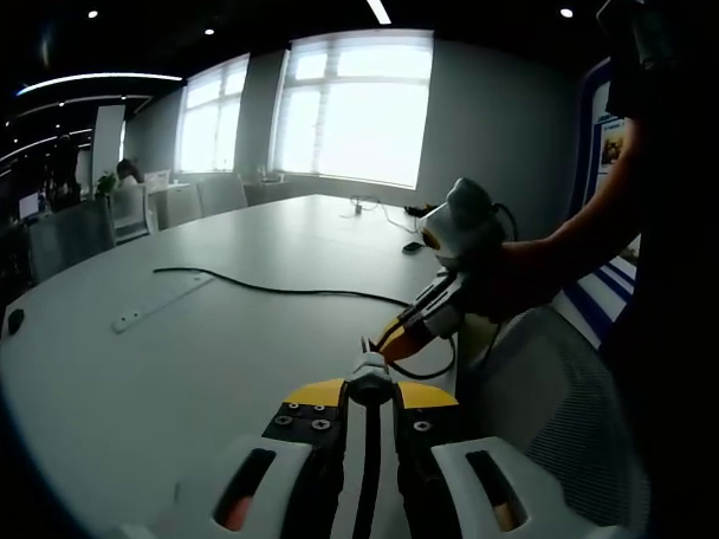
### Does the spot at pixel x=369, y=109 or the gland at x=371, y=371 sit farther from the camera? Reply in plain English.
I'd go with the spot at pixel x=369, y=109.

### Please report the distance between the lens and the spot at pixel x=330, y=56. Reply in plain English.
It's about 2.10 m away.

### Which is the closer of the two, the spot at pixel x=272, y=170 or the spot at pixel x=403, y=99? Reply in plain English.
The spot at pixel x=403, y=99, I think.

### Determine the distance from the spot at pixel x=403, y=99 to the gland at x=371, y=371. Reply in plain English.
Just about 2.62 m.

